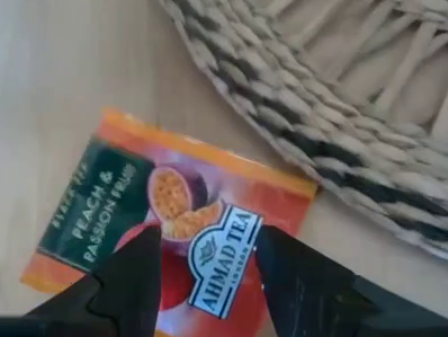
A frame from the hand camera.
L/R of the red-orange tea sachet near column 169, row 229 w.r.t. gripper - left
